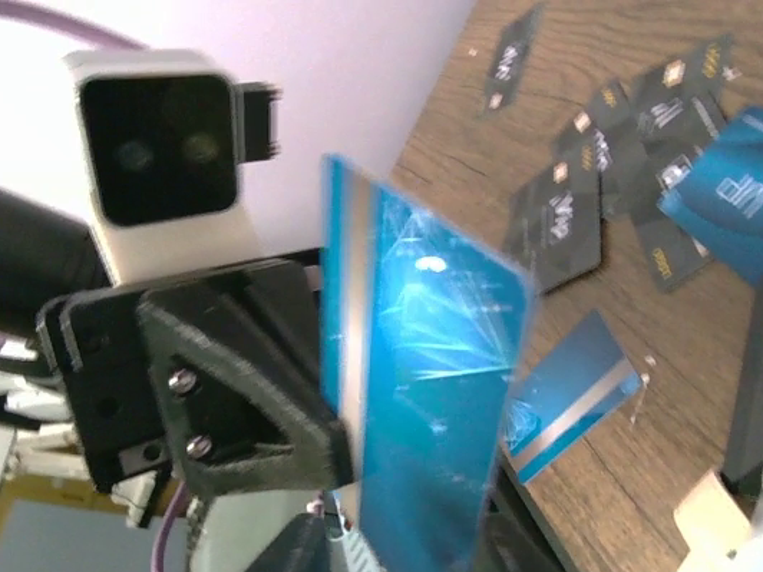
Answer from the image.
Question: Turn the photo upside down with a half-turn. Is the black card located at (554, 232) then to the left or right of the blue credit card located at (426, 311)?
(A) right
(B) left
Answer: (B) left

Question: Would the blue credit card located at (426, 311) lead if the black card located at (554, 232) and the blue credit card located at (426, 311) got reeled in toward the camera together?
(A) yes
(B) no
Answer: (A) yes

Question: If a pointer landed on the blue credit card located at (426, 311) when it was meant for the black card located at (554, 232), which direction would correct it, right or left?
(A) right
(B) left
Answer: (A) right

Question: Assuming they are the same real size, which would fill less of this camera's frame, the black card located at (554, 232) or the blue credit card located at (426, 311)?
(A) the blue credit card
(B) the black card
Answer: (B) the black card

